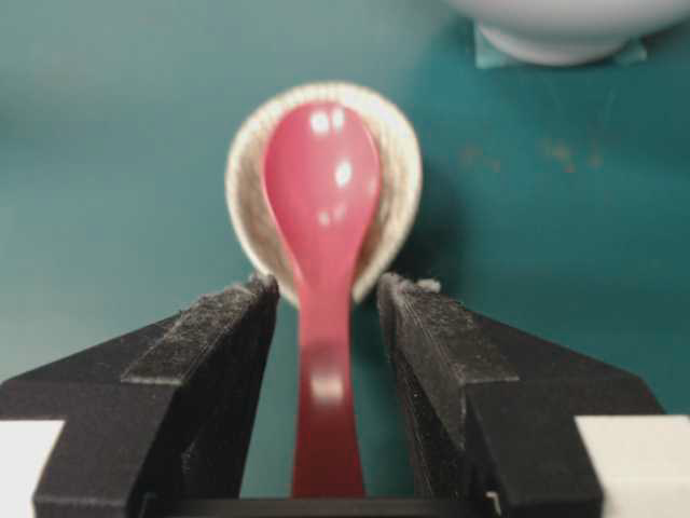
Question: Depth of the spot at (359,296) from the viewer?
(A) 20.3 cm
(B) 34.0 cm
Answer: A

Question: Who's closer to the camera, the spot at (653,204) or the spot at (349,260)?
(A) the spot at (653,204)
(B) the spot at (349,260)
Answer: B

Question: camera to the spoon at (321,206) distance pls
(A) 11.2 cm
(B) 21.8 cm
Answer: B

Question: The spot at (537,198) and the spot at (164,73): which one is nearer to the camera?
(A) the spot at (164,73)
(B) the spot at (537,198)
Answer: B

